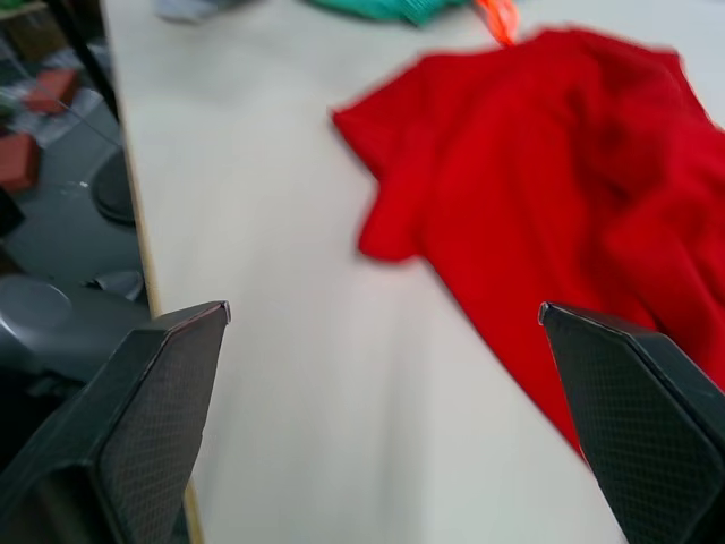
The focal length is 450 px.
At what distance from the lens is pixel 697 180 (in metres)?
0.242

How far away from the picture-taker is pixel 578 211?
10.61 inches

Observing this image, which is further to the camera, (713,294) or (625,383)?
(713,294)

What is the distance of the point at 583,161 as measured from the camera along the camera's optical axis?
29.5 centimetres

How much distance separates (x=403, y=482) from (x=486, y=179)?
0.192 m

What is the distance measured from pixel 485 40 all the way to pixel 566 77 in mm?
91

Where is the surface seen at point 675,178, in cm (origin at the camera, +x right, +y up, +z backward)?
(16.8, 5.0, -23.3)

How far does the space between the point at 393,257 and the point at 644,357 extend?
190 millimetres

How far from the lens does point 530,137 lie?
31.3 centimetres

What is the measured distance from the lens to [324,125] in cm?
34.4

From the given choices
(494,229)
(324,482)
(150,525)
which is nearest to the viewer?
(150,525)

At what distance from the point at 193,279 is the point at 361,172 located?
133 millimetres

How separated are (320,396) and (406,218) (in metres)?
0.115

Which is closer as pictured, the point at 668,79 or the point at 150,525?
the point at 150,525

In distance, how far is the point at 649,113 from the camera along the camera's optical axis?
0.283 meters

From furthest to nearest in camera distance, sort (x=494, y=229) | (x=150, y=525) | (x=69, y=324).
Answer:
1. (x=69, y=324)
2. (x=494, y=229)
3. (x=150, y=525)

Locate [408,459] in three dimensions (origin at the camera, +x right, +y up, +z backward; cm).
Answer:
(2.0, -8.3, -19.4)

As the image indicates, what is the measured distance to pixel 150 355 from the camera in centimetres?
6.8

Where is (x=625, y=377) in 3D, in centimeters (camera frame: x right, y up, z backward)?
(4.3, -1.7, -7.2)

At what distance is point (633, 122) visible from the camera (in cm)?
27.6

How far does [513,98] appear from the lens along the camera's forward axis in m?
0.338

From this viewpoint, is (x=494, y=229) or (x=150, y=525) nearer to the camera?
(x=150, y=525)

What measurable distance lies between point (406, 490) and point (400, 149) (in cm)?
21.1
